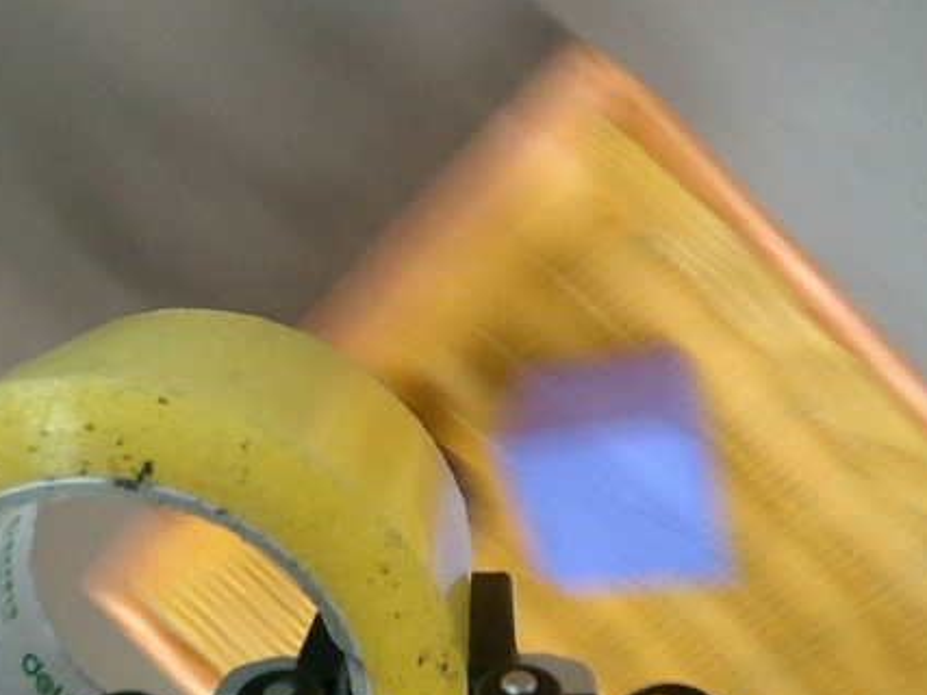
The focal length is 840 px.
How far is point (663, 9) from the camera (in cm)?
29.2
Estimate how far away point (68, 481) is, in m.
0.115
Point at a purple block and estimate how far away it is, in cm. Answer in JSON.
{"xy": [608, 463], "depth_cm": 27.2}
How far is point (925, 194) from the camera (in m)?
0.292
